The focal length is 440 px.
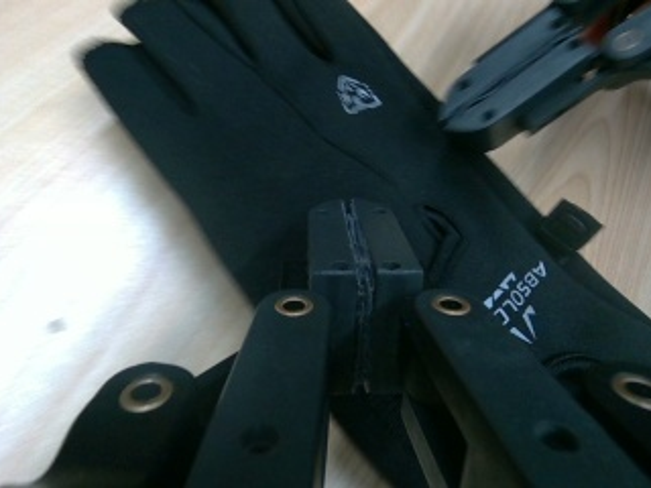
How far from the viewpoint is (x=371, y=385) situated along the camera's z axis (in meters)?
0.09

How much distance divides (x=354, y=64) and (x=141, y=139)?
3.03 inches

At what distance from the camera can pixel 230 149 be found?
113mm

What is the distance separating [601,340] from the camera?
0.11 meters

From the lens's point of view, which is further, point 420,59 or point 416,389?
point 420,59

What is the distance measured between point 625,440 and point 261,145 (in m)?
0.10

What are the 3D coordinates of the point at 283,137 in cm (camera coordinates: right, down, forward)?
(-1.1, -2.9, 12.1)

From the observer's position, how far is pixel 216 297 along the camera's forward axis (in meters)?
0.13

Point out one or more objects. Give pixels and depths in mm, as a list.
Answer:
- top glove [291, 131]: 123 mm

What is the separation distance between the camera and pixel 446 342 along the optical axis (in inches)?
2.55

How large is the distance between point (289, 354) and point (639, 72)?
0.391 feet

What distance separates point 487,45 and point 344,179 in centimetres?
13.9

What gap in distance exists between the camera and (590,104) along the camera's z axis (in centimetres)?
21.1

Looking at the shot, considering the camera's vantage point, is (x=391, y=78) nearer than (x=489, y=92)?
No

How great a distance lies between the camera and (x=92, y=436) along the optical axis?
0.05 m

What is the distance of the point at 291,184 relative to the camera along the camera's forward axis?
0.11m

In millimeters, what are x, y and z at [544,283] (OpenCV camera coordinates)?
(60, 11, 122)

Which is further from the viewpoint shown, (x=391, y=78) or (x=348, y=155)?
(x=391, y=78)
